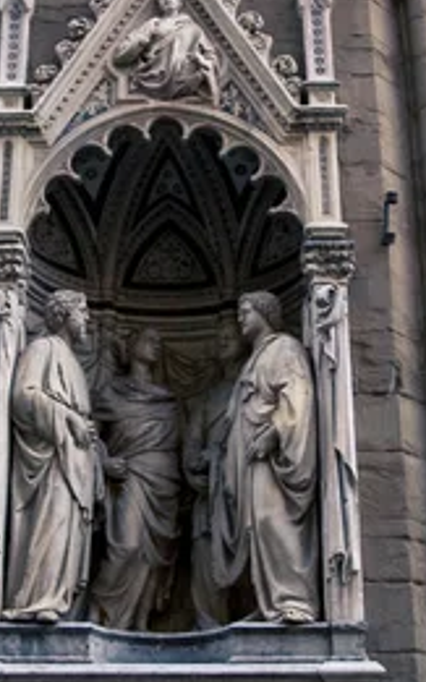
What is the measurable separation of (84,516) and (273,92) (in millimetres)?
3104

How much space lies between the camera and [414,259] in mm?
10066

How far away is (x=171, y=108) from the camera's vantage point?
382 inches

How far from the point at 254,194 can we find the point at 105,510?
2.42 metres

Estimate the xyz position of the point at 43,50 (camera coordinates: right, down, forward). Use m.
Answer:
(-1.20, -2.04, 10.19)

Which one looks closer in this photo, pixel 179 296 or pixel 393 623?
pixel 393 623

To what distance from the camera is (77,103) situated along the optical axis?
31.9 ft

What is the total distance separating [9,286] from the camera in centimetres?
922

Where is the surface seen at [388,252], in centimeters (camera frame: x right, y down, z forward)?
(117, -59, 971)

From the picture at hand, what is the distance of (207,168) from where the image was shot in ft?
33.1

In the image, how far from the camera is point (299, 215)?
941 centimetres

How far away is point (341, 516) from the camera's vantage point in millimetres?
8533

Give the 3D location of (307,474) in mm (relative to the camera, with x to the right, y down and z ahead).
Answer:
(564, 801, 8695)

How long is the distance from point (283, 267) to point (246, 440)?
159 cm

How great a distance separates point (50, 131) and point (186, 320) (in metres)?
1.68

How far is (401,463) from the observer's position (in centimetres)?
909

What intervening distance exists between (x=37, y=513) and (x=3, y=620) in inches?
27.1

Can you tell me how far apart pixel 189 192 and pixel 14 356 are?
1957 mm

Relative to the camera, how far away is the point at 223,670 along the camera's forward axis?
818 centimetres
